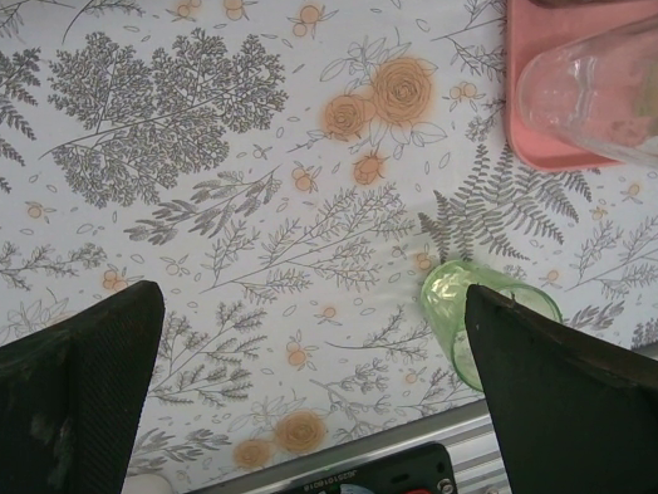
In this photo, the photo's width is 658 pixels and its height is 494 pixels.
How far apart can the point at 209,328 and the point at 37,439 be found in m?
0.274

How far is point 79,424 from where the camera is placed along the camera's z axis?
9.7 centimetres

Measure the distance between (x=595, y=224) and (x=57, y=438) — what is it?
1.294ft

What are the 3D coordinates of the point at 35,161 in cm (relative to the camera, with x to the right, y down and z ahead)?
(-18.5, -5.4, 29.9)

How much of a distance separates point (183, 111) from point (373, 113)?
12.5 centimetres

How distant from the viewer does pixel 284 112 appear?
319mm

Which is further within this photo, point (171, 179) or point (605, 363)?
point (171, 179)

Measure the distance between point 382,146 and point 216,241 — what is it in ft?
0.430

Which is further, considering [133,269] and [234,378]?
[234,378]

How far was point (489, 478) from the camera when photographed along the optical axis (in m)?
0.434

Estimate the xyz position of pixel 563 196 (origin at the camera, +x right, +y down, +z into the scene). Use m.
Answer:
(0.175, -0.038, 0.373)

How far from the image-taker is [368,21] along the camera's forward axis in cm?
31.2

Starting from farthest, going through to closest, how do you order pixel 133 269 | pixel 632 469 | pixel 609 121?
1. pixel 133 269
2. pixel 609 121
3. pixel 632 469

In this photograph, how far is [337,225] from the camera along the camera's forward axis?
34.7 cm

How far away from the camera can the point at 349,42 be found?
314 millimetres

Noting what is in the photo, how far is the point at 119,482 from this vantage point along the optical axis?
0.117 meters

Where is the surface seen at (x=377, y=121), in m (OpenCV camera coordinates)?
(0.033, -0.085, 0.331)

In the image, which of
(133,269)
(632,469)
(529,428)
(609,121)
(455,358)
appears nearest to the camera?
(632,469)

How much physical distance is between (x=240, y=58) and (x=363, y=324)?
20.7 centimetres

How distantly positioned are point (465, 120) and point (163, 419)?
1.013 feet

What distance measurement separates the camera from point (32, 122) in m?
0.293

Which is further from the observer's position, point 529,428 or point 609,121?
point 609,121

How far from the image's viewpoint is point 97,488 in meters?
0.105
